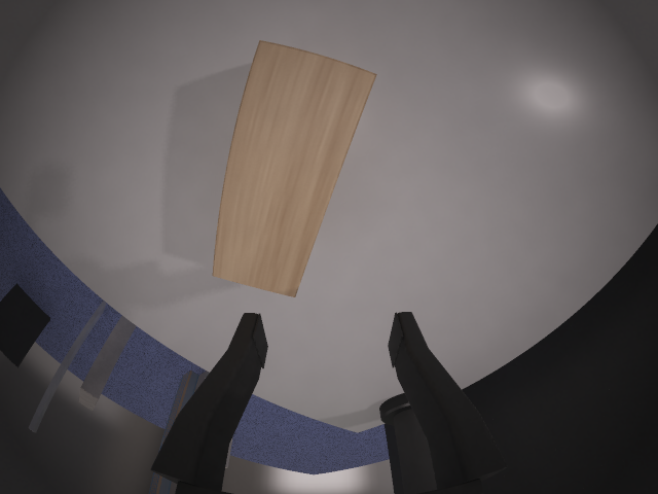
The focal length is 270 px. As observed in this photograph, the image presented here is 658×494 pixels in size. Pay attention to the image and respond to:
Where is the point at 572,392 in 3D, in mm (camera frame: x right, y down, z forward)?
(401, 240, 263)

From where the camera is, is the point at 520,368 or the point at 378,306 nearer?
the point at 378,306

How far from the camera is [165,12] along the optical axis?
9.8 cm

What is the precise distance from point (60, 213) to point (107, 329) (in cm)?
226.9

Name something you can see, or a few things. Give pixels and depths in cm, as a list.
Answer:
- block [285,164]: 10.9 cm

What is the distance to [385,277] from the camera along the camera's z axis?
20.8 cm

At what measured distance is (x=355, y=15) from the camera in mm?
111

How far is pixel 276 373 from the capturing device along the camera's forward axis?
280mm

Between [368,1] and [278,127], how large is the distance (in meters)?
0.100

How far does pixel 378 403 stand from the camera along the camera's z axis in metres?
0.334

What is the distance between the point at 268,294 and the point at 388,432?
1.570 feet

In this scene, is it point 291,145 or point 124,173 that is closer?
point 291,145

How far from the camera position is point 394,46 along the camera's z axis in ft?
0.397

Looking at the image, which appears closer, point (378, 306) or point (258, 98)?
point (258, 98)

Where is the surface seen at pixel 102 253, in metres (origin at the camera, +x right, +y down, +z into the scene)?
(-0.214, 0.006, 0.189)

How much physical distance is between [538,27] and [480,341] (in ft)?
1.031

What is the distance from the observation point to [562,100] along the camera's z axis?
127 mm

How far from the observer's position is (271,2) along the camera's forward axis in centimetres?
10.4
